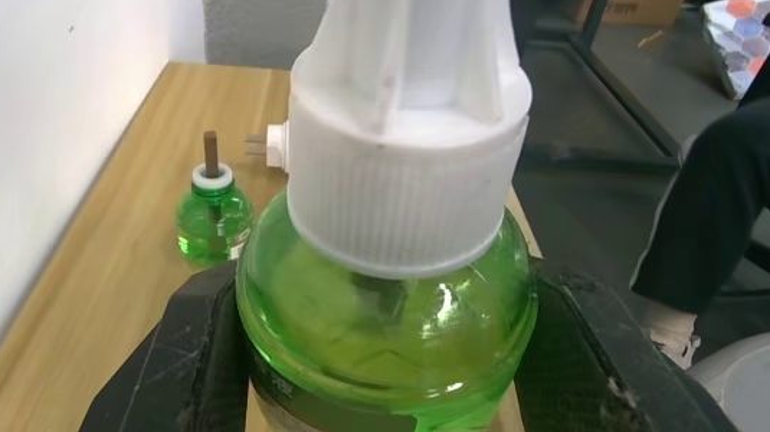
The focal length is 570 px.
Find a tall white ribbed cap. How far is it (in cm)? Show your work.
Pixel: (410, 90)
Endpoints: (292, 79), (527, 79)
Apparent size = 527 - 292 = 235 px
Physical size ≈ 2.4 cm
Depth = focal length · physical size / apparent size = 570 · 2.4 / 235 = 5.8 cm
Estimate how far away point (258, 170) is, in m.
0.401
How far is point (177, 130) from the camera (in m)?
0.435
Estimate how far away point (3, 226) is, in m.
0.273
